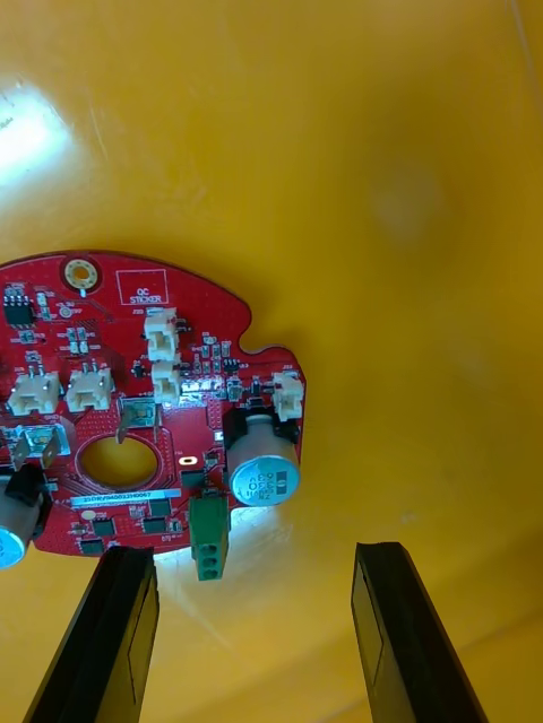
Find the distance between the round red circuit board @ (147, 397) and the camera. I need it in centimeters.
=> 10.2cm
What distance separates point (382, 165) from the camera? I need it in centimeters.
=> 9.9cm
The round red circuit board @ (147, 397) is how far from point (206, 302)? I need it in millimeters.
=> 26mm
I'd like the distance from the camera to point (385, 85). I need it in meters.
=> 0.093m
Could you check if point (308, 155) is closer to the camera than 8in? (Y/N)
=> Y
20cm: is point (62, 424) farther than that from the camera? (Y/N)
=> N
